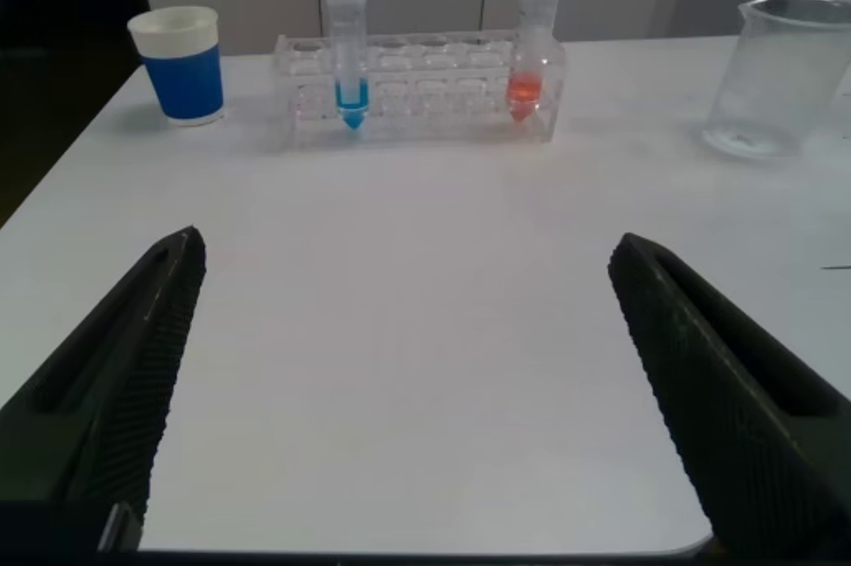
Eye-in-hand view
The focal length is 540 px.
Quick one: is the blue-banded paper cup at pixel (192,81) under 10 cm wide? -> Yep.
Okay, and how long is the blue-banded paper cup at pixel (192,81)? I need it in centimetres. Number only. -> 10.5
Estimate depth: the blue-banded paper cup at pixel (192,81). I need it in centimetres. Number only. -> 47.6
